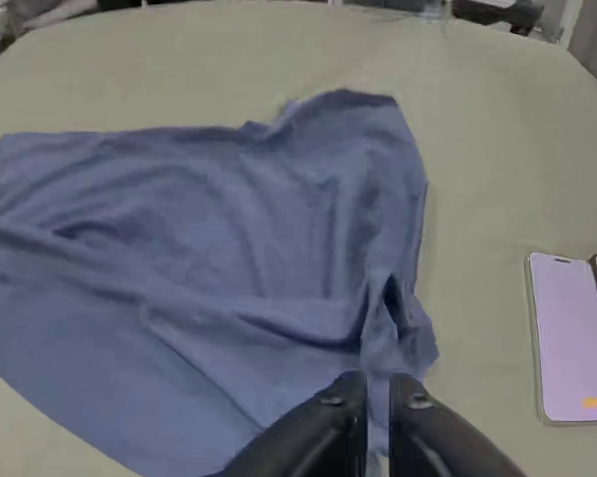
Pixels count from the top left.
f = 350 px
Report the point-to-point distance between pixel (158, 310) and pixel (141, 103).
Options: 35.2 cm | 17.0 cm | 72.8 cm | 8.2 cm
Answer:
35.2 cm
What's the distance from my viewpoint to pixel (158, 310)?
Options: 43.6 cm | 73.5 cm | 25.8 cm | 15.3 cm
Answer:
25.8 cm
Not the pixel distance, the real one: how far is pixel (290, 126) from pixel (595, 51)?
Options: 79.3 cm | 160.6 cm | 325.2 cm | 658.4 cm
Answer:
79.3 cm
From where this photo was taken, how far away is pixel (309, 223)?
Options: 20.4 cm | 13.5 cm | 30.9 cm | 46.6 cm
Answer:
30.9 cm
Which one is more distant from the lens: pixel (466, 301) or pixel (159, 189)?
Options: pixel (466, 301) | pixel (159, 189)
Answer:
pixel (159, 189)
